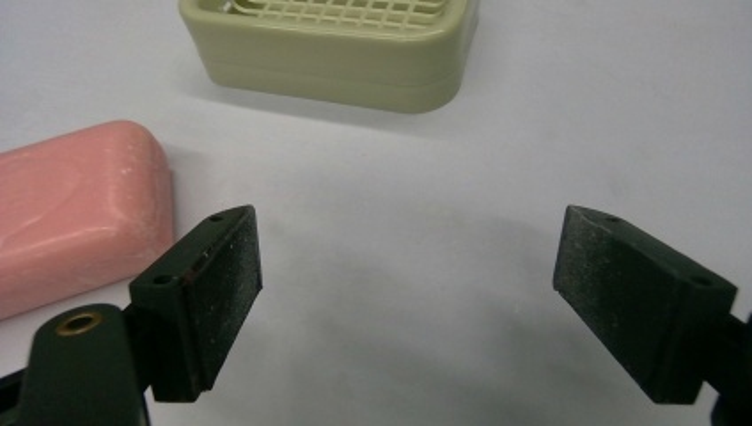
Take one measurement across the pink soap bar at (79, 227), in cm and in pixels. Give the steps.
Actual size ≈ 5.2 cm
Edge pixels: (54, 140), (97, 286)
Size in the image = √((97 − 54)² + (286 − 140)²) = 152 px
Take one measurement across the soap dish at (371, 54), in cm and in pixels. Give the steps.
Actual size ≈ 11.4 cm
Edge pixels: (201, 56), (465, 56)
Size in the image = 465 − 201 = 264 px
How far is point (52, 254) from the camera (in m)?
0.11
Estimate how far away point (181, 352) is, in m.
0.07
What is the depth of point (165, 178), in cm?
14.2
